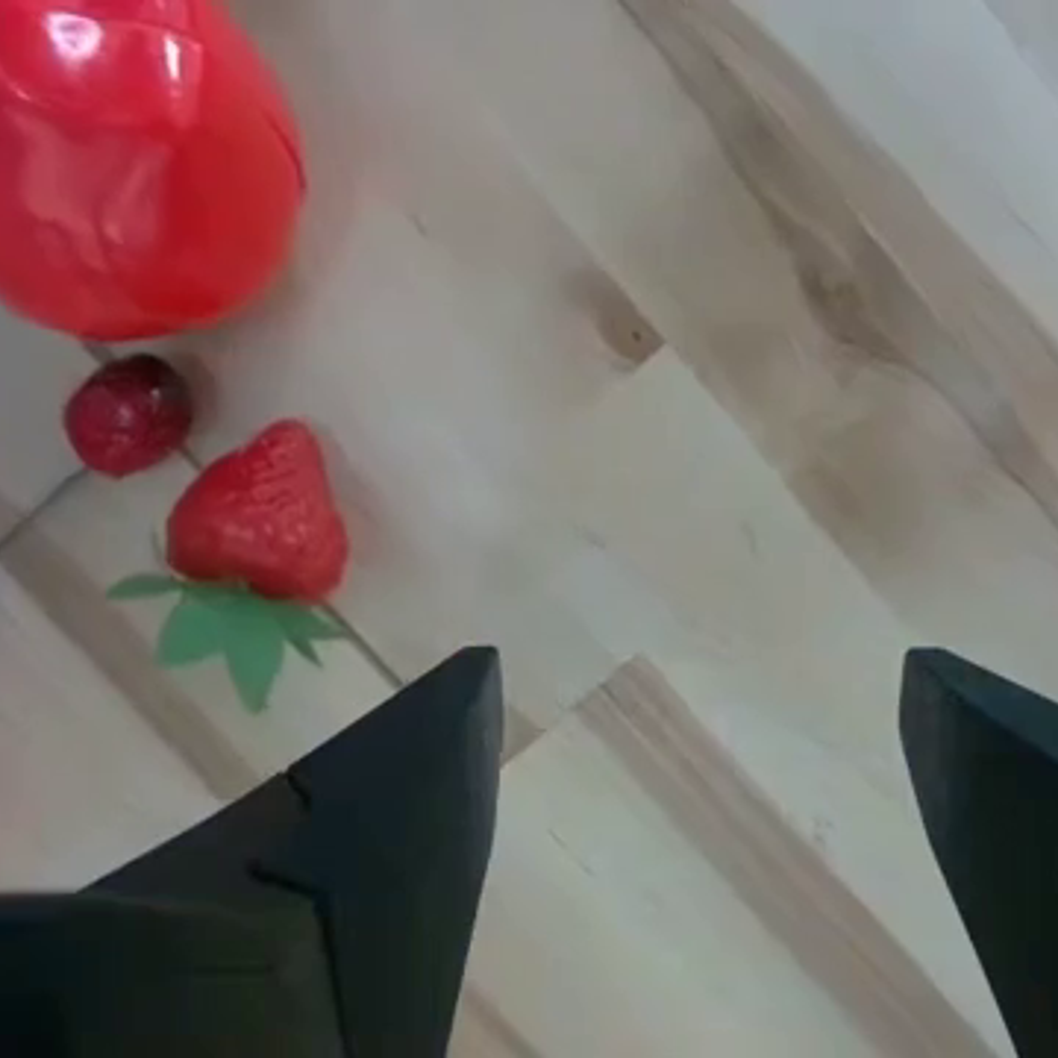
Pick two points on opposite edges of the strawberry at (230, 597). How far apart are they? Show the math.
Physical span ≈ 3.9 cm
Opposite edges: (165, 663), (331, 497)
Apparent span = √((331 - 165)² + (663 - 497)²) = 235 px
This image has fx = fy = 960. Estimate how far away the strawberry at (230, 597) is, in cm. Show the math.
Depth = focal length · physical span / apparent span = 960 · 3.9 / 235 = 15.9 cm
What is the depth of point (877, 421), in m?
0.19
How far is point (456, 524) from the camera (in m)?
0.19
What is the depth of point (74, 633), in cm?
19.4
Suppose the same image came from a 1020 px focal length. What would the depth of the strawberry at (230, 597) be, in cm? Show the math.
Depth = focal length · physical span / apparent span = 1020 · 3.9 / 235 = 16.9 cm
